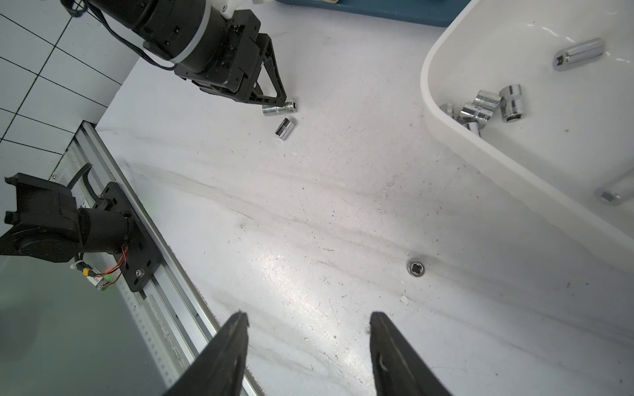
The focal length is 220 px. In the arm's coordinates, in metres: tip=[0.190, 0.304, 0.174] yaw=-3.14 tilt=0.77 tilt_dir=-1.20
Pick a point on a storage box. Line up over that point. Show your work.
Storage box: pixel (514, 168)
Where the gripper would land: (359, 283)
Error right in the image ≈ 0.122 m
Error up in the image ≈ 0.085 m
Image right, in the arm's axes = (cos(yaw), sin(yaw)) = (cos(-3.14), sin(-3.14)) = (-1.000, -0.002)
Image up, in the arm's axes = (-sin(yaw), cos(yaw)) = (0.002, -1.000)
Move = error right × image right + error up × image up = 0.122 × (-1.000, -0.002) + 0.085 × (0.002, -1.000) = (-0.122, -0.085) m
Goal = tip + move = (0.190, 0.304) + (-0.122, -0.085) = (0.068, 0.219) m
Distance to move = √((-0.122)² + (-0.085)²) = 0.149 m
Lined up to begin with (within 0.02 m)? 0.149 ≥ 0.02, so no
